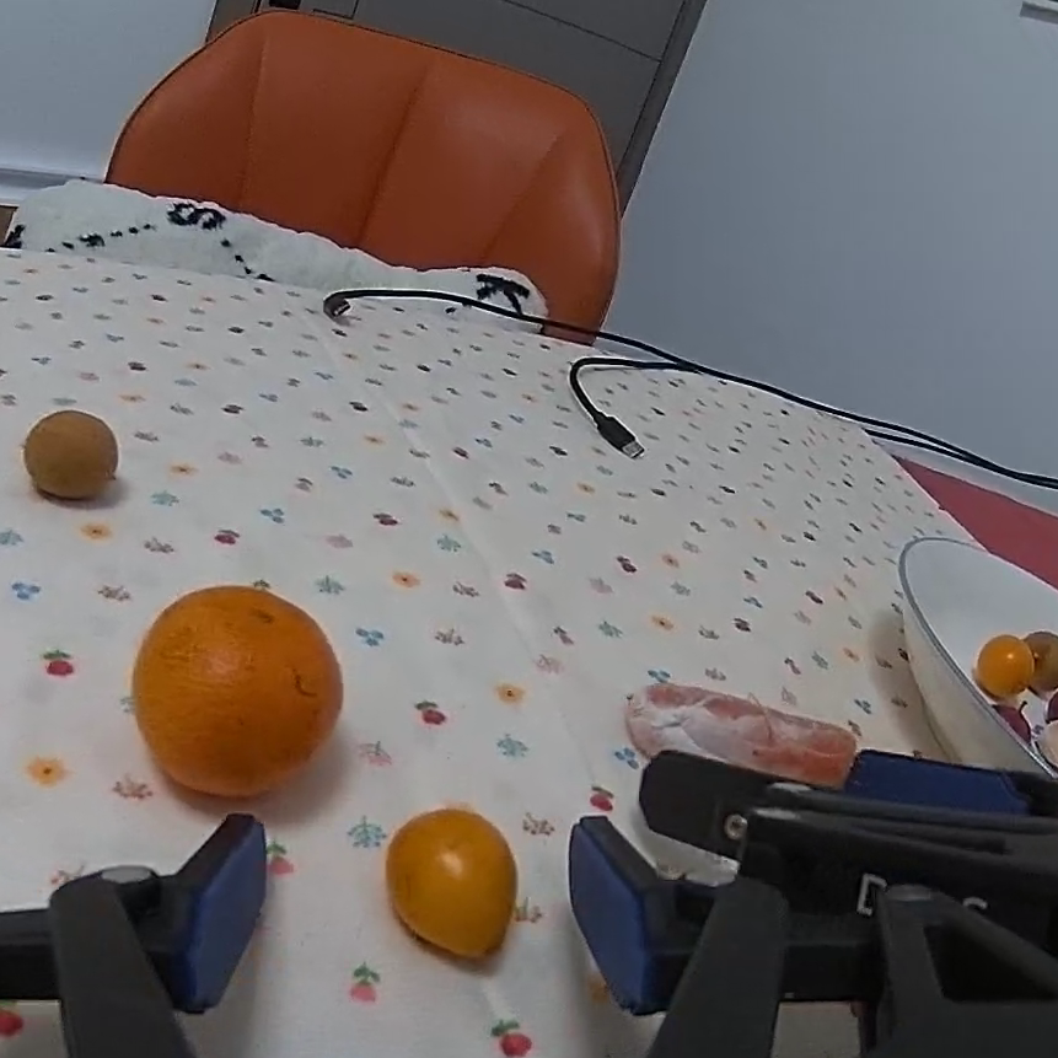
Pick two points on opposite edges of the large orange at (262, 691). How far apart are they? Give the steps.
Real size ≈ 4.0 cm
Opposite edges: (132, 691), (340, 691)
Size in pixels = 340 - 132 = 208 px
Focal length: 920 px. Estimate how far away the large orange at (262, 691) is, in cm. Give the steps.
Depth = focal length × real size / size in pixels = 920 × 4.0 / 208 = 17.7 cm
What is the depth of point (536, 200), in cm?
78.5
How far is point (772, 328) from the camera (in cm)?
133.7
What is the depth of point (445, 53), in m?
0.809
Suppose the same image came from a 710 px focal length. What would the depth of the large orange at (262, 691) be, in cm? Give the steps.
Depth = focal length × real size / size in pixels = 710 × 4.0 / 208 = 13.7 cm
